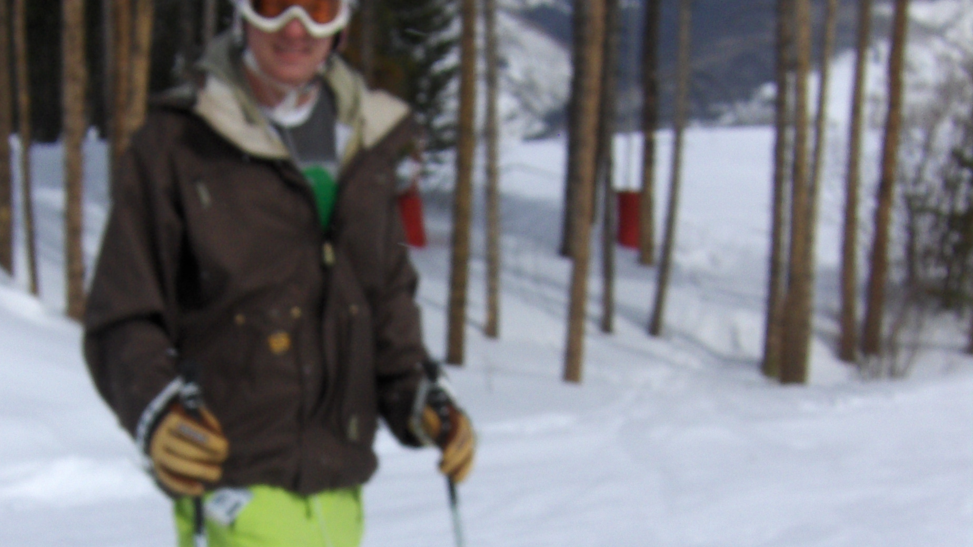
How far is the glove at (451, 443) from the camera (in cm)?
305.0
